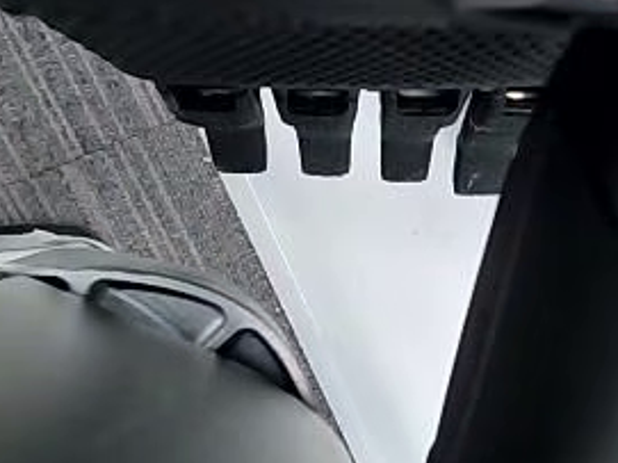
### Pixel (x=149, y=1) — depth in inches? Digits only.
2.4

### How far would I have to move to get from pixel (x=149, y=1) to pixel (x=564, y=455) in a straight line in inches? Digits only.
2.0

### Camera-to-pixel (x=103, y=144) range in inches? Digits only.
23.1

### Depth check: which is nearer the camera, pixel (x=457, y=74) or pixel (x=76, y=192)?
pixel (x=457, y=74)

### What's the z-distance of pixel (x=564, y=455) from the camera in inches? Digits only.
1.7

### Camera distance of pixel (x=516, y=3) in inches? Digits only.
2.2

### Quick one: depth of pixel (x=137, y=149) in inches? Digits only.
23.4

### If you stretched a string from pixel (x=103, y=144) straight to pixel (x=76, y=192), how long would it be in inches? Digits only.
1.8

